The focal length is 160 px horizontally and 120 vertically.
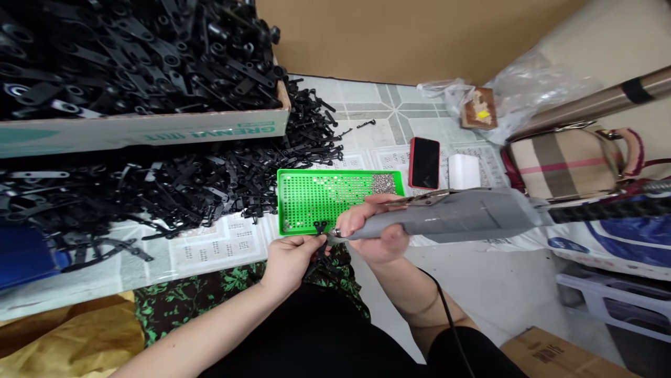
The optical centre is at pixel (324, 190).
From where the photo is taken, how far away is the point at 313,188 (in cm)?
31.4

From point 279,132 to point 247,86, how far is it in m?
0.065

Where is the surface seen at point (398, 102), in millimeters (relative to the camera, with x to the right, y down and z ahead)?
(188, -296, 413)

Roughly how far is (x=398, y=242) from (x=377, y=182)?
22.9cm

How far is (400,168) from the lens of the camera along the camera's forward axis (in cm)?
38.0

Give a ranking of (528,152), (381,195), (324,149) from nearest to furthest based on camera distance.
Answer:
(381,195) < (324,149) < (528,152)

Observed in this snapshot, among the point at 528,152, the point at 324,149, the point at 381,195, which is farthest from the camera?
the point at 528,152

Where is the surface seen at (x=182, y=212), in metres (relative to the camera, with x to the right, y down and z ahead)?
(-0.220, 0.045, 0.253)

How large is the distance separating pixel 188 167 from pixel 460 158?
1.766 ft

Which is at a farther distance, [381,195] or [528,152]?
[528,152]

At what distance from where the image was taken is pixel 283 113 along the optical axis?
6.17 inches

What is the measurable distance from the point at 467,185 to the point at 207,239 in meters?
0.550

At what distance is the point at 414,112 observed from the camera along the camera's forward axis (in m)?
0.420

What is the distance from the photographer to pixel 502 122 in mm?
428

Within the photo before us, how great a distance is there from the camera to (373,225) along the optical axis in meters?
0.169

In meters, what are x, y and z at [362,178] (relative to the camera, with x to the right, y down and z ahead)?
(0.079, -0.032, 0.341)

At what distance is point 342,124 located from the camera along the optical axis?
36.5 cm

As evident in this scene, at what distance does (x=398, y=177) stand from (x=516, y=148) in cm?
40.0

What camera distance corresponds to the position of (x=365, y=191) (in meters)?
0.336

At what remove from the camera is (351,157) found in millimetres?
356

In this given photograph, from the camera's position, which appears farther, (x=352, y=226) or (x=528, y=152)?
(x=528, y=152)

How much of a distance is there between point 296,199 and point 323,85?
347 mm
